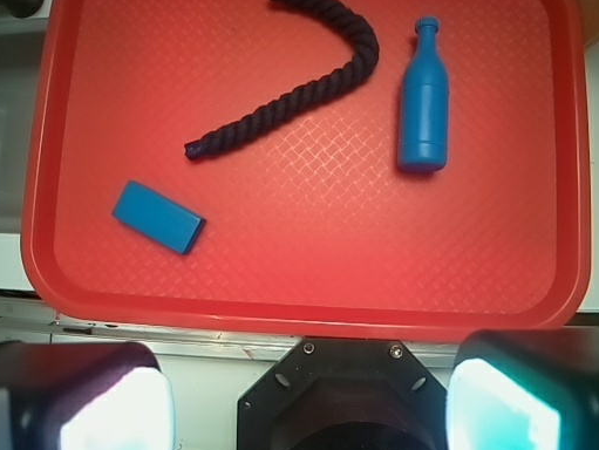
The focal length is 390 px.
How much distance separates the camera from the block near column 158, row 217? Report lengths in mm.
Around 284 millimetres.
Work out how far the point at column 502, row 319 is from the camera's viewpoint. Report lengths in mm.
The point at column 502, row 319 sits about 283 millimetres away.
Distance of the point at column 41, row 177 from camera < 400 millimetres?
Yes.
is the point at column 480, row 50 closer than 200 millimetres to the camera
No.
